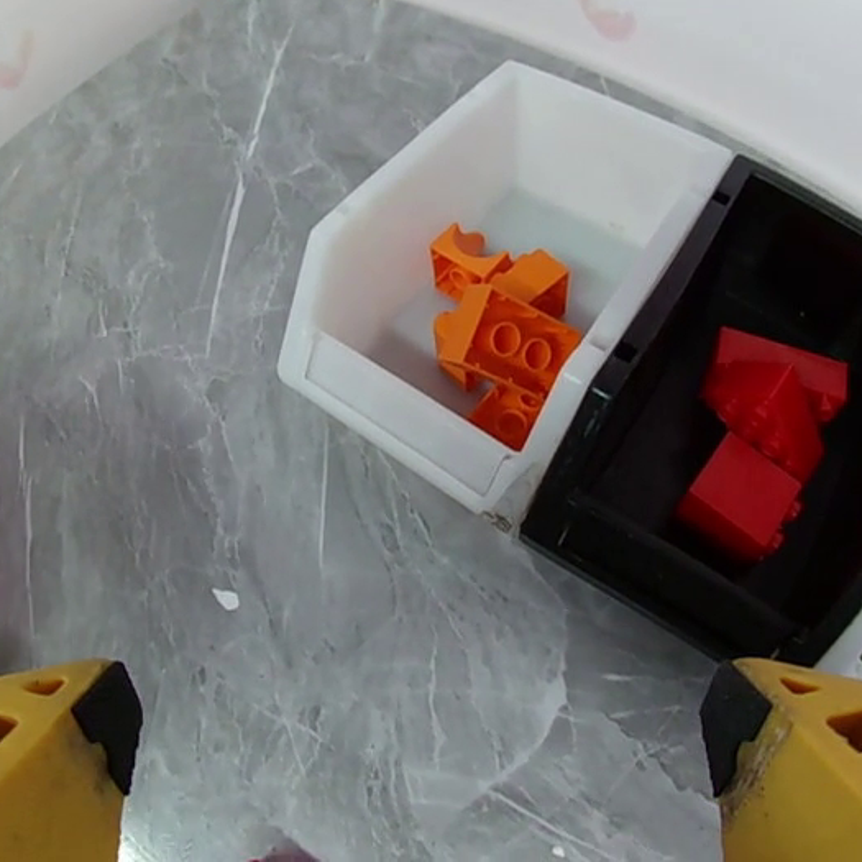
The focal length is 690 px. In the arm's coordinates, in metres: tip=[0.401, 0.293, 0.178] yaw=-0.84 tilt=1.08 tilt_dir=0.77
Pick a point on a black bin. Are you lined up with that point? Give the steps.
Black bin: pixel (774, 263)
Where the gripper would land if it went straight down: (458, 750)
Gap right in the picture ≈ 0.155 m
Gap up in the picture ≈ 0.187 m
Picture right, in the arm's axes = (cos(yaw), sin(yaw)) = (cos(-0.84), sin(-0.84)) = (0.667, -0.745)
Picture up, in the arm's axes = (-sin(yaw), cos(yaw)) = (0.745, 0.667)
Move = gap right × picture right + gap up × picture up = 0.155 × (0.667, -0.745) + 0.187 × (0.745, 0.667) = (0.243, 0.009) m
Goal = tip + move = (0.401, 0.293) + (0.243, 0.009) = (0.644, 0.302) m
Distance to move = √(0.243² + 0.009²) = 0.243 m
Lined up (within 0.02 m)? 0.243 ≥ 0.02, so no
